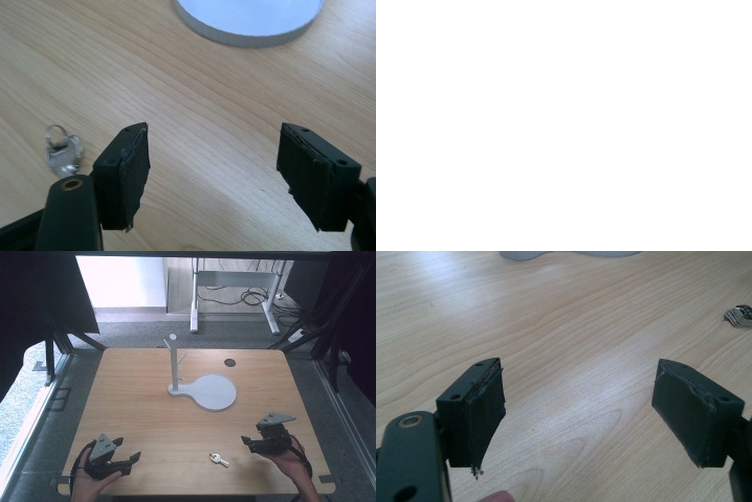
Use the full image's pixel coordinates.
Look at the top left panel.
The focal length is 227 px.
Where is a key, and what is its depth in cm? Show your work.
Pixel: (63, 152)
Edges: (46, 151), (82, 151)
Span in pixels = 82 - 46 = 36 px
Actual span: about 2.6 cm
Distance = focal length * actual span / span in pixels = 227 * 2.6 / 36 = 16.4 cm
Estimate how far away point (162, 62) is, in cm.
22.1
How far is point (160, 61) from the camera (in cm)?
22.1
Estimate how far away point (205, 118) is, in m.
0.195
